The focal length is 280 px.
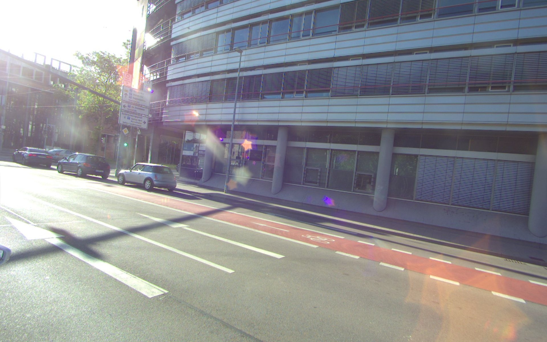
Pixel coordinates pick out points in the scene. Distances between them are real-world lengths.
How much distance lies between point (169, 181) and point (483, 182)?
15323 millimetres

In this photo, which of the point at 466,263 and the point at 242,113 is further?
the point at 242,113

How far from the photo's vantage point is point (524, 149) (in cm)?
1192

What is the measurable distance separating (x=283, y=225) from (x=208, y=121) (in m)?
12.2

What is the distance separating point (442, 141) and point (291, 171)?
8119 mm

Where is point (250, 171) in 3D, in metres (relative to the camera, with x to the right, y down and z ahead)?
(-1.64, -0.49, 18.86)

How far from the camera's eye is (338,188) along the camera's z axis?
15684 mm

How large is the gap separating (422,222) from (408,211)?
0.82 meters

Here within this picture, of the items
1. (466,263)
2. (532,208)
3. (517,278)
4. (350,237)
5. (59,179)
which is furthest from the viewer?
(59,179)

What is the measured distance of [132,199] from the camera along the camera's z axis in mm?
11162

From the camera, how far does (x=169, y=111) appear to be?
73.8 feet

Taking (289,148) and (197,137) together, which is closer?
(289,148)

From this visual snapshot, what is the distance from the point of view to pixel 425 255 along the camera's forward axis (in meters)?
7.82

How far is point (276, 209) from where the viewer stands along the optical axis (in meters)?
13.6

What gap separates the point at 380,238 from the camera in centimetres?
955

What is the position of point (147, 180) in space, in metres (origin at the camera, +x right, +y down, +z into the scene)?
(-6.87, 0.09, 15.15)

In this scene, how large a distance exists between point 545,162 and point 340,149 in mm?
8369

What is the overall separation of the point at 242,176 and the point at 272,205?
5.07 metres

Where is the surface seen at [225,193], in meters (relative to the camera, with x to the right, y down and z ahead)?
(-3.05, 0.91, 17.54)

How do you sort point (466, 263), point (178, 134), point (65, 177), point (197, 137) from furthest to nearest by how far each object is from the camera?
1. point (178, 134)
2. point (197, 137)
3. point (65, 177)
4. point (466, 263)

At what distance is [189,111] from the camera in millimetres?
20616

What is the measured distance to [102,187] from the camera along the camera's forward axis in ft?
44.4

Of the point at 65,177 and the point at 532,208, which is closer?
the point at 532,208
